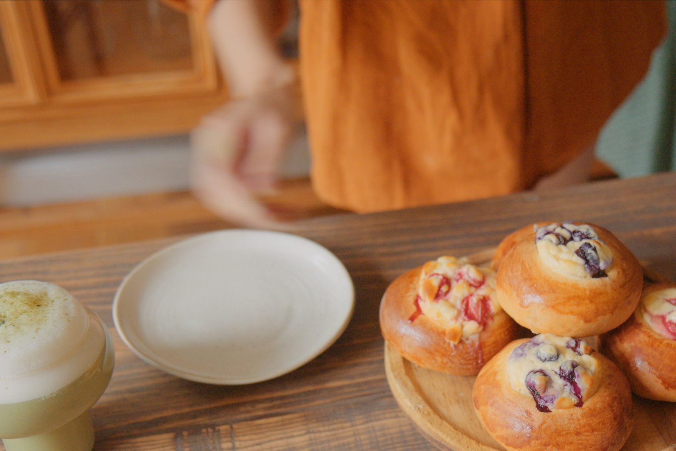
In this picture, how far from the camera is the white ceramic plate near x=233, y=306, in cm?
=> Approximately 76.9 cm
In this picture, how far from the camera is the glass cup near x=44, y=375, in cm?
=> Approximately 56.5 cm
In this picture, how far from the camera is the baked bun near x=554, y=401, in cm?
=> Approximately 57.1 cm
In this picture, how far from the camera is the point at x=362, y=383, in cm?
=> Approximately 70.1 cm
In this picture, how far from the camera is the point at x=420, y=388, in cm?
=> Approximately 64.4 cm
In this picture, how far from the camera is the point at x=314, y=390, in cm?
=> Approximately 69.4 cm
